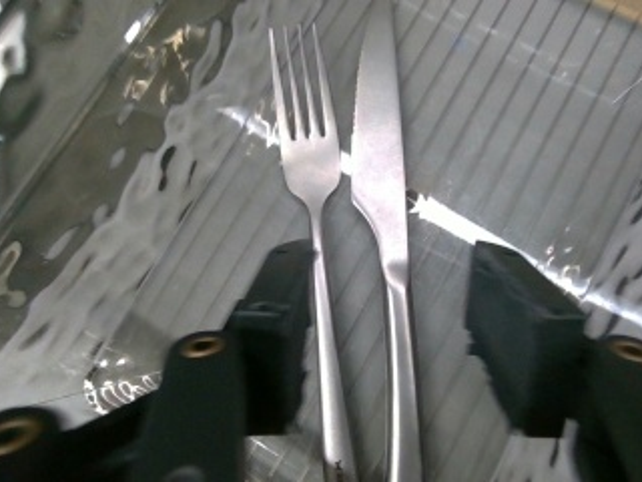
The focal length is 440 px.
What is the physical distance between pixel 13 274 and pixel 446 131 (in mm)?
149

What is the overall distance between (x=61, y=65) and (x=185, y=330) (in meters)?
0.097

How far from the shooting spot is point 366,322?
163mm

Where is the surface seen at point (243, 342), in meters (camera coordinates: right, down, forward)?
(-0.013, 0.017, 0.072)

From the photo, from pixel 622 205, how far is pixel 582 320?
0.120 meters

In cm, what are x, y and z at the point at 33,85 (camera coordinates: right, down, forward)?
(-8.1, -4.4, 12.7)

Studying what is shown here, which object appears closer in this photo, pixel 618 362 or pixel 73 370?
pixel 618 362

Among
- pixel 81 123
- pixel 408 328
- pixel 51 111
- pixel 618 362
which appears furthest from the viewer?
pixel 408 328

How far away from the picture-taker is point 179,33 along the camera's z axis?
0.126 meters

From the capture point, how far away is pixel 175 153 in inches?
5.92

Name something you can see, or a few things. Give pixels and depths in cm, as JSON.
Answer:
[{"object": "knife", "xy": [386, 201], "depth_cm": 16.7}, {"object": "fork", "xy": [307, 171], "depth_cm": 17.3}]

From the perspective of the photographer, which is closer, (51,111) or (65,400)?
(51,111)

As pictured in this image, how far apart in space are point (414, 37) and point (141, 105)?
0.376 ft

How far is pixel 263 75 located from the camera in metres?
0.181

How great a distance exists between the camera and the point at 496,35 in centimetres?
17.6

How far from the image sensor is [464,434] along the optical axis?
0.503 feet

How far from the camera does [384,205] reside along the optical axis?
0.546 ft

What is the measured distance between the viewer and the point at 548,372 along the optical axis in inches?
2.72
